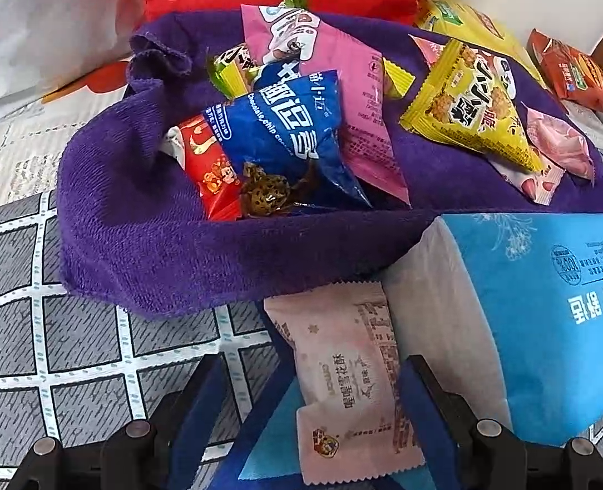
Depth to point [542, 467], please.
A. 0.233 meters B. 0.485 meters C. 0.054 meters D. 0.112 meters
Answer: C. 0.054 meters
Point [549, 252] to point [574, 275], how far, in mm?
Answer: 14 millimeters.
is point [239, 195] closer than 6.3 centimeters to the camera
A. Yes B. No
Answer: B. No
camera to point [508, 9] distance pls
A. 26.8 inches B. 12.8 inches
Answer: B. 12.8 inches
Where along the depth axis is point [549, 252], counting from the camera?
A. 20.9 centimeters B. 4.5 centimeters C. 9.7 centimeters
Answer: C. 9.7 centimeters
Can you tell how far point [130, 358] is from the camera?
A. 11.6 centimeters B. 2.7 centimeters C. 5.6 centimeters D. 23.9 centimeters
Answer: A. 11.6 centimeters
